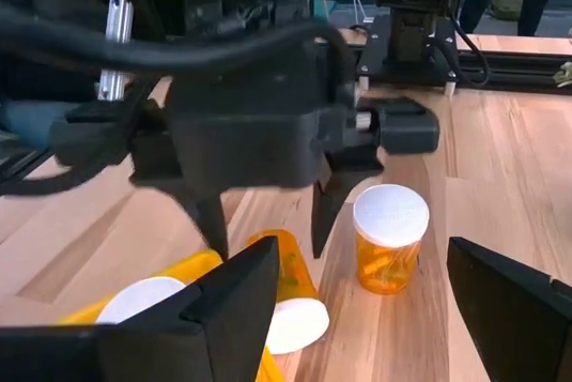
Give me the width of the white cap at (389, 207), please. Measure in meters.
0.044 m
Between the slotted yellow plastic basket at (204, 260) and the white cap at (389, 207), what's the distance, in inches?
4.4 in
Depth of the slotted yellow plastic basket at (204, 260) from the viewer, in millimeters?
196 mm
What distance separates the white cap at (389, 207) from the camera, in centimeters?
20.7 cm
